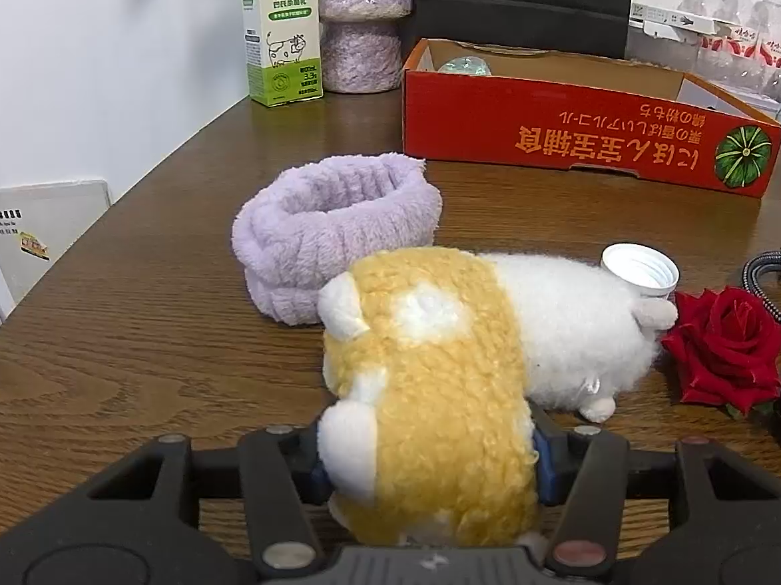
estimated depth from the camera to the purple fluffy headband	17.8 cm.
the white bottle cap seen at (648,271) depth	23.0 cm.
